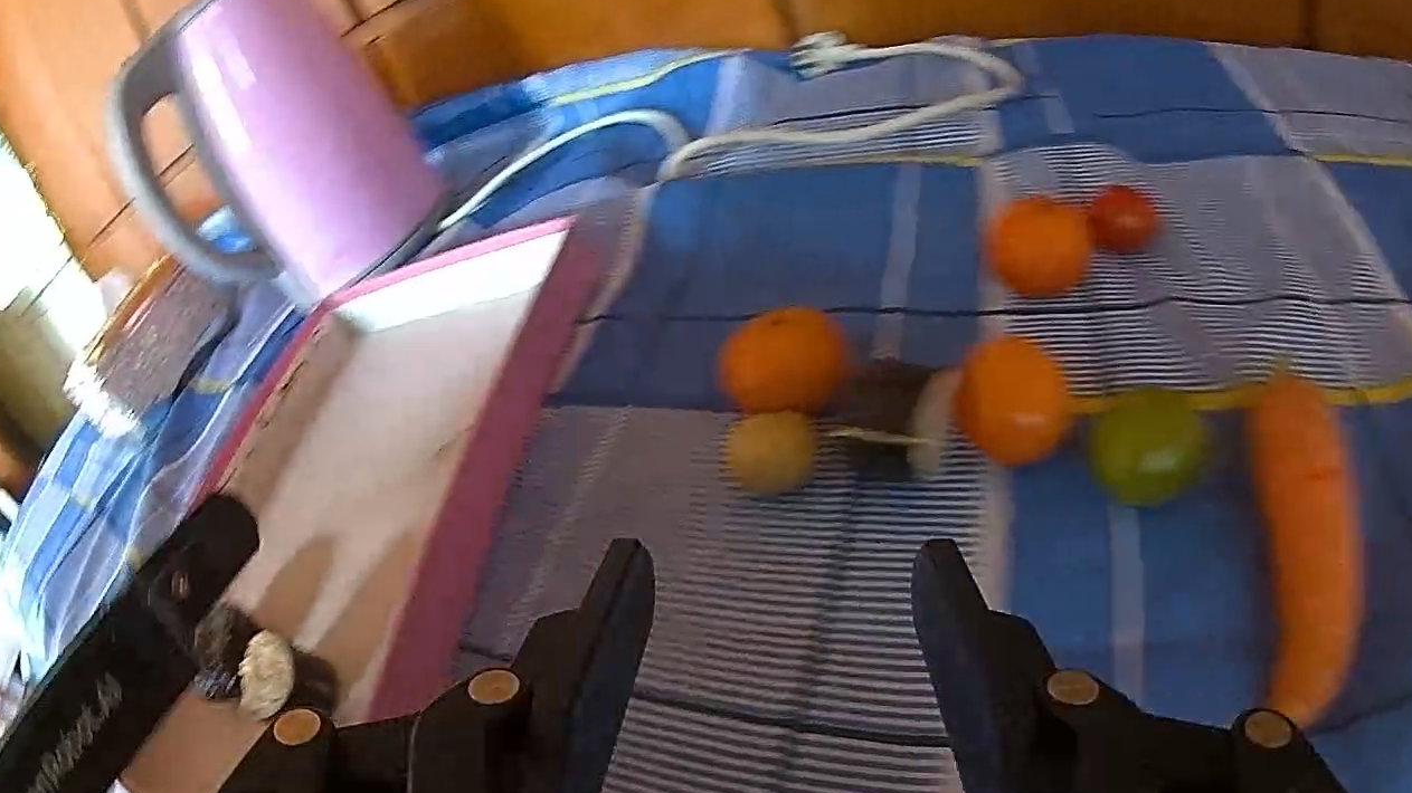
Suppose the camera were aimed squarely at the small yellow fruit at <771, 452>. Which way, left or right, should it pan to center the red tomato at <1124, 218>?
Right.
Which appears later when sweeping across the photo from right to left, the green fruit at <1146, 447> or the small yellow fruit at <771, 452>?
The small yellow fruit.
Imagine walking toward the camera from a point far beyond both objects along its line of sight. Which would you reach first, the small yellow fruit at <771, 452> or the carrot at <1306, 542>?
The small yellow fruit.
A scanner reads this picture one horizontal line at a time, beginning with the top line. Which of the red tomato at <1124, 218> or the carrot at <1306, 542> does it reach first?
The red tomato.
